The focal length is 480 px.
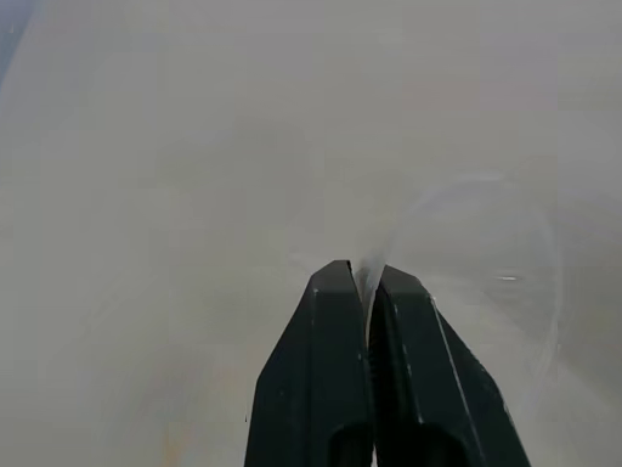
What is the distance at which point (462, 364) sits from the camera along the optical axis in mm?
65

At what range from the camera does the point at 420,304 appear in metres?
0.07

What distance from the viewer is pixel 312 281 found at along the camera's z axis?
81 mm

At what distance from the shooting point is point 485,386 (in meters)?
0.06

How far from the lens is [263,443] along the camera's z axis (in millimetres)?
58

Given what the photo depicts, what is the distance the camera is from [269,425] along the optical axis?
5.9 cm

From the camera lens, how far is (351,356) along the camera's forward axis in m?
0.06
